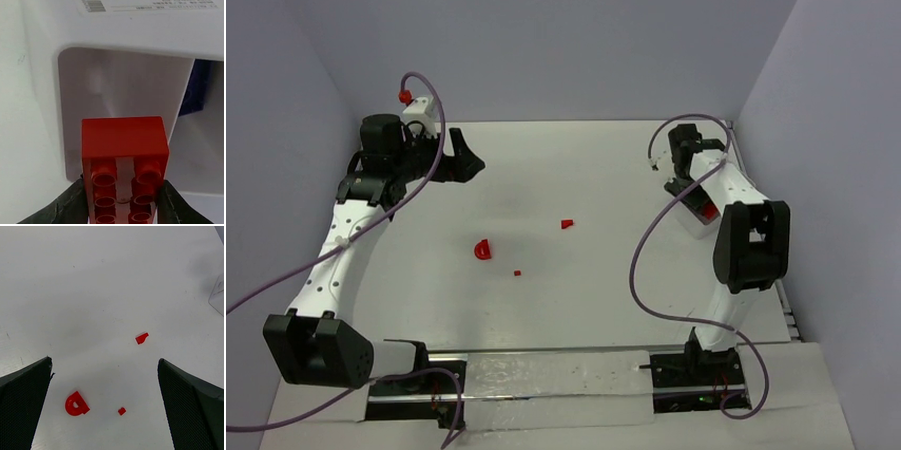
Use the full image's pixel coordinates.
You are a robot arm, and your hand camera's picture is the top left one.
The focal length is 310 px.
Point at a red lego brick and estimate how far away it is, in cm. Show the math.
Location: (123, 144)
Endpoints: (84, 178), (163, 175)
Apparent span = √((163 − 84)² + (178 − 175)²) = 79 px
Actual span ≈ 3.1 cm
Depth = focal length × actual span ÷ apparent span = 310 × 3.1 ÷ 79 = 12.2 cm
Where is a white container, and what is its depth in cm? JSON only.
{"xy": [190, 23], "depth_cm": 13.0}
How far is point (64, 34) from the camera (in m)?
0.113
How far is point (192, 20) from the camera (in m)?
0.132
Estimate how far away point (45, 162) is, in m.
0.267
